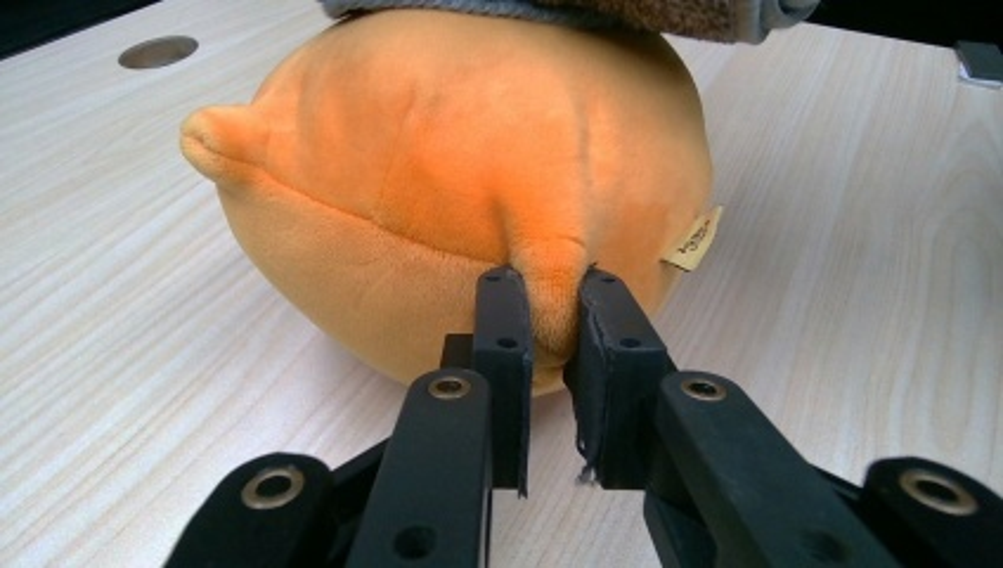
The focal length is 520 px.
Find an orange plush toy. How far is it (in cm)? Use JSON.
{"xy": [455, 145], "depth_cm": 11.4}
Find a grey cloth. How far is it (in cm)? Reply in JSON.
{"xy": [743, 27], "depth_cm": 12.5}
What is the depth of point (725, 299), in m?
0.189
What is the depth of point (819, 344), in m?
0.175
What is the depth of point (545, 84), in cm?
11.7
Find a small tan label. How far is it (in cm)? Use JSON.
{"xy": [684, 254], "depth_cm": 12.8}
